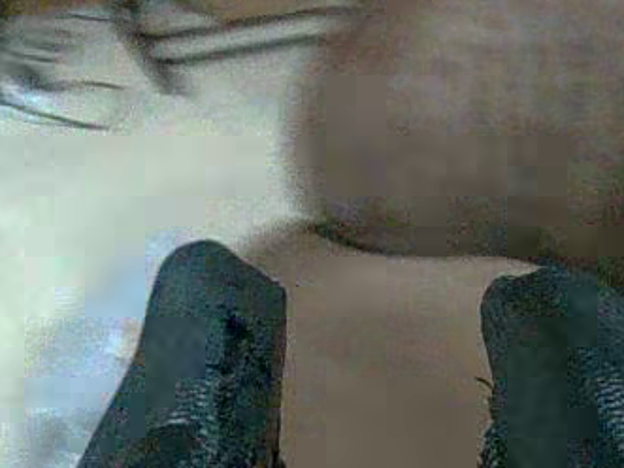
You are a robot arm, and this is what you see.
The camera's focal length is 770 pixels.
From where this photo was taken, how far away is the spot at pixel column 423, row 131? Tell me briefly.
73.0 cm, roughly.

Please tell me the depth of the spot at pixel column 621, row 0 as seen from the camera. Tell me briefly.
69.0 cm from the camera.

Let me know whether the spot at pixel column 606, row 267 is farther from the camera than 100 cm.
No

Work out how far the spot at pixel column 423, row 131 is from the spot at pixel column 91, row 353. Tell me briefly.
37.4 cm or so.

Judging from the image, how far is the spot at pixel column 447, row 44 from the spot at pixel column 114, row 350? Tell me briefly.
They're about 41.9 cm apart.

